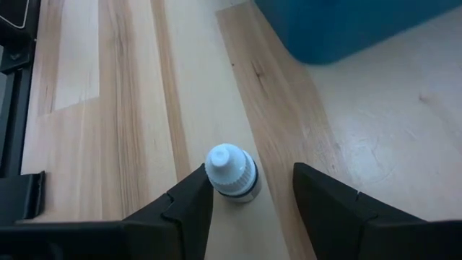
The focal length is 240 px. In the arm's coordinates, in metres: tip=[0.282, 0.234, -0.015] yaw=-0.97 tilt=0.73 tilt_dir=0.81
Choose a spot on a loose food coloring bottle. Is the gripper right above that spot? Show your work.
Loose food coloring bottle: pixel (231, 173)
Where the gripper would land: (254, 171)
Gap right in the picture ≈ -0.004 m
Gap up in the picture ≈ -0.007 m
Picture right, in the arm's axes = (cos(yaw), sin(yaw)) = (cos(-0.97), sin(-0.97)) = (0.565, -0.825)
Picture up, in the arm's axes = (-sin(yaw), cos(yaw)) = (0.825, 0.565)
Move = gap right · picture right + gap up · picture up = -0.004 · (0.565, -0.825) + (-0.007) · (0.825, 0.565) = (-0.008, -0.001) m
Target = tip + move = (0.282, 0.234) + (-0.008, -0.001) = (0.274, 0.233) m
Length of the move = √((-0.008)² + (-0.001)²) = 0.008 m
Lined up (within 0.02 m)? 0.008 < 0.02, so yes
